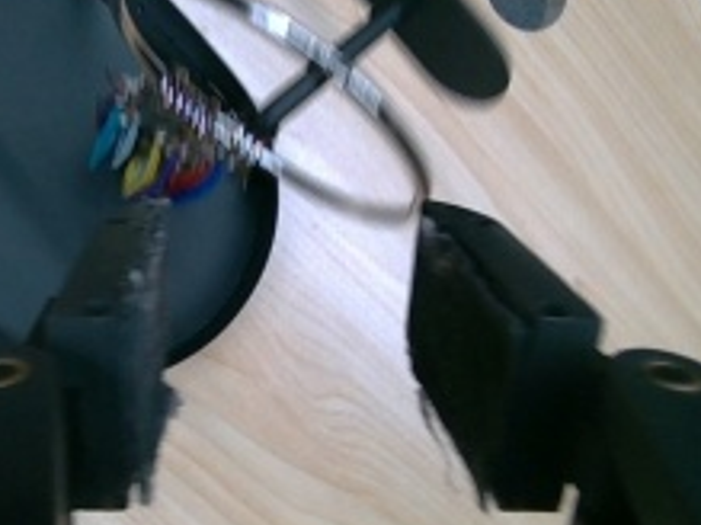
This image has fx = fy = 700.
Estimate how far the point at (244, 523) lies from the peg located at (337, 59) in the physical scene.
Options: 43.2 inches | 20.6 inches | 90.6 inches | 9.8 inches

9.8 inches

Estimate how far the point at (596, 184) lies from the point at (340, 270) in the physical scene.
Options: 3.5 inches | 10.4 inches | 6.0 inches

6.0 inches

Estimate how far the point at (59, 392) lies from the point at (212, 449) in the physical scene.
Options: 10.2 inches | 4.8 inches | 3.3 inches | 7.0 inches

10.2 inches

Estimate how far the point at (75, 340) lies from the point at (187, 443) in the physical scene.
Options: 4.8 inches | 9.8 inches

9.8 inches

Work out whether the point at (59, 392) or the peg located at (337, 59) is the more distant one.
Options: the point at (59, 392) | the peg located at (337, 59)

the peg located at (337, 59)

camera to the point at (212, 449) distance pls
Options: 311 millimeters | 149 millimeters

311 millimeters

